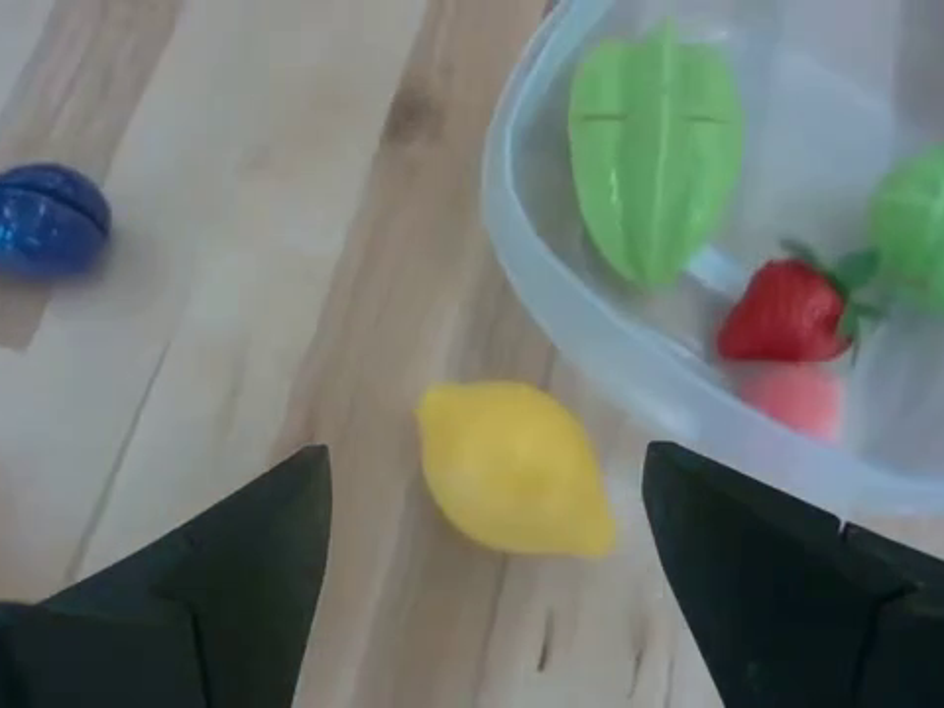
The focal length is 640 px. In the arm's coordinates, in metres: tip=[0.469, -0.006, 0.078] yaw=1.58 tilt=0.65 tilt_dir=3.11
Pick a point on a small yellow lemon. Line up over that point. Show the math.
Small yellow lemon: at (516, 469)
Spot straight below the gripper: (466, 490)
Error right in the picture ≈ 0.013 m
Error up in the picture ≈ 0.006 m
Picture right, in the arm's axes = (cos(yaw), sin(yaw)) = (cos(1.58), sin(1.58)) = (-0.009, 1.000)
Picture up, in the arm's axes = (-sin(yaw), cos(yaw)) = (-1.000, -0.009)
Move = error right × picture right + error up × picture up = 0.013 × (-0.009, 1.000) + 0.006 × (-1.000, -0.009) = (-0.006, 0.013) m
New position = tip + move = (0.469, -0.006) + (-0.006, 0.013) = (0.463, 0.007) m
Length of the move = √((-0.006)² + 0.013²) = 0.014 m
Lined up to begin with (within 0.02 m)? 0.014 < 0.02, so yes
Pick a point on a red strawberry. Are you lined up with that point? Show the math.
Red strawberry: at (781, 313)
Spot straight below the gripper: (466, 490)
Error right in the picture ≈ 0.089 m
Error up in the picture ≈ 0.049 m
Picture right, in the arm's axes = (cos(yaw), sin(yaw)) = (cos(1.58), sin(1.58)) = (-0.009, 1.000)
Picture up, in the arm's axes = (-sin(yaw), cos(yaw)) = (-1.000, -0.009)
Move = error right × picture right + error up × picture up = 0.089 × (-0.009, 1.000) + 0.049 × (-1.000, -0.009) = (-0.050, 0.089) m
New position = tip + move = (0.469, -0.006) + (-0.050, 0.089) = (0.419, 0.083) m
Length of the move = √((-0.050)² + 0.089²) = 0.102 m
Lined up (within 0.02 m)? 0.102 ≥ 0.02, so no
